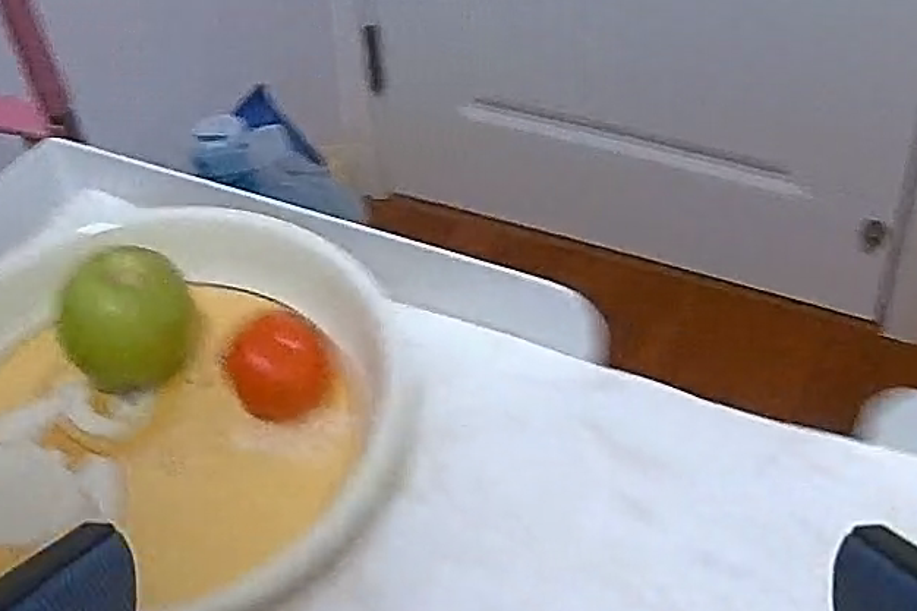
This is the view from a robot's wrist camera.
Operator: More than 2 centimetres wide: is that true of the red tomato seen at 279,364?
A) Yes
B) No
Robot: A) Yes
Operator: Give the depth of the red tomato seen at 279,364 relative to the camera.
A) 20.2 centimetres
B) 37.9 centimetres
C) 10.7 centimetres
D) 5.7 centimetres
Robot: B) 37.9 centimetres
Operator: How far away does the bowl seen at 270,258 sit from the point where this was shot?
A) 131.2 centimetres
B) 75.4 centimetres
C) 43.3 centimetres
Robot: C) 43.3 centimetres
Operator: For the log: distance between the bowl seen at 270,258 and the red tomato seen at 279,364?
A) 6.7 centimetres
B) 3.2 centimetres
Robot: A) 6.7 centimetres
